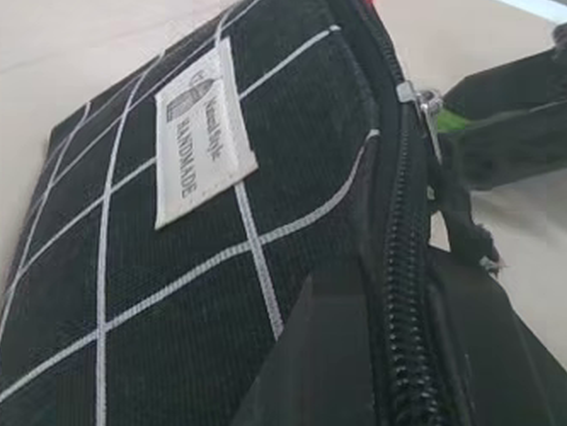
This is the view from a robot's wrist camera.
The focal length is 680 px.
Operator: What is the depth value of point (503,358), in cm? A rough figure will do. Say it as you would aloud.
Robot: seven centimetres
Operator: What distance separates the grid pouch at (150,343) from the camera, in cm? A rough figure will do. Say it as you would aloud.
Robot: fourteen centimetres
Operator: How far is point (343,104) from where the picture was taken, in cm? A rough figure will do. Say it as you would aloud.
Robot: thirteen centimetres
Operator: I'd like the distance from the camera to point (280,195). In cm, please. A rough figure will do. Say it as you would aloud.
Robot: thirteen centimetres
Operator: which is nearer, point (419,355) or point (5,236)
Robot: point (419,355)
